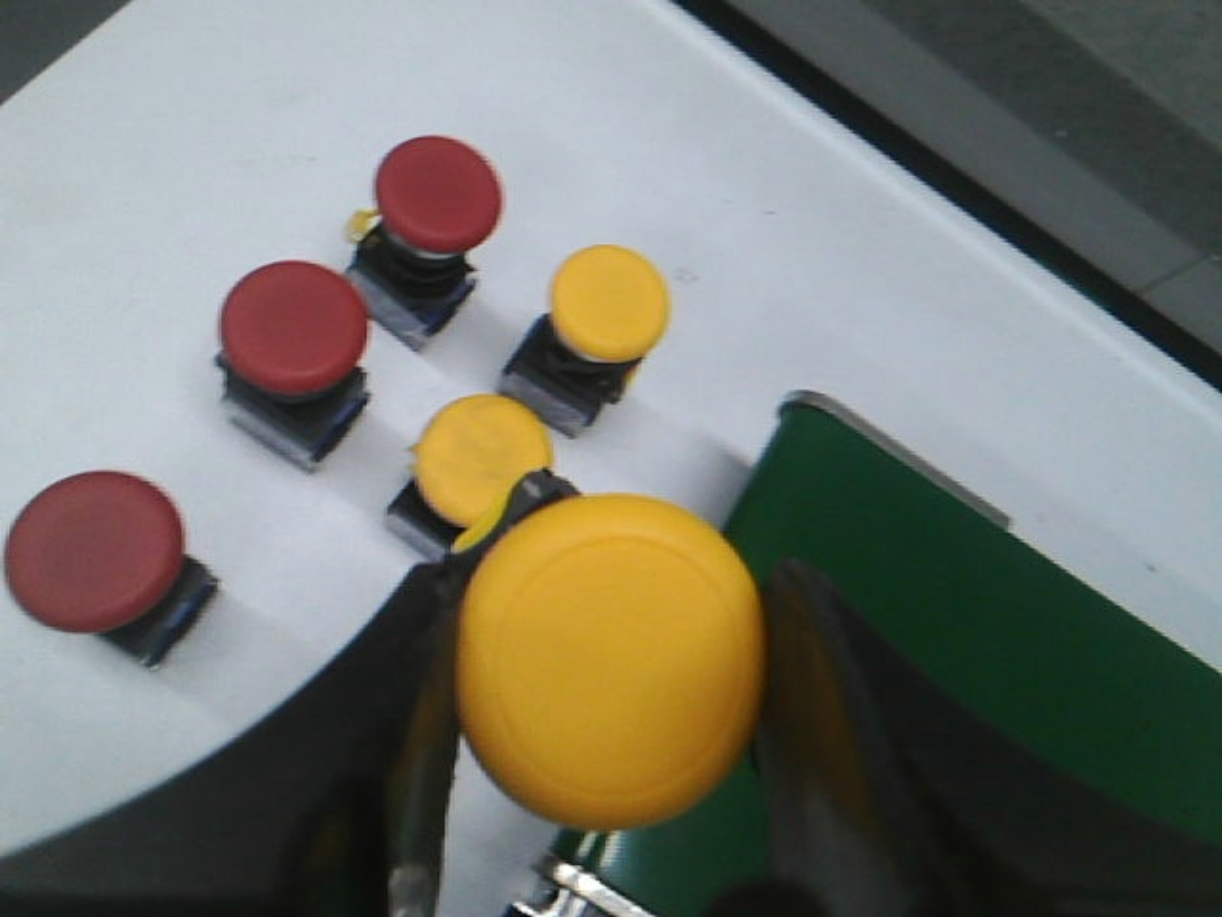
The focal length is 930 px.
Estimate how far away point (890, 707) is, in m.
0.085
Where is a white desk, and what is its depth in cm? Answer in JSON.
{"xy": [174, 134], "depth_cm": 34.1}
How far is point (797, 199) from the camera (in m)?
0.413
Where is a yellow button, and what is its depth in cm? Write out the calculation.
Position in the image: (606, 658)
Edges: (570, 826), (646, 497)
Size in the image = sqrt((646 - 570)^2 + (826 - 497)^2) = 338 px
Physical size: about 3.9 cm
Depth = focal length * physical size / size in the image = 930 * 3.9 / 338 = 10.7 cm
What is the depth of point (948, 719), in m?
0.085
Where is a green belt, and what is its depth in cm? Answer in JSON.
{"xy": [995, 671], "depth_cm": 28.4}
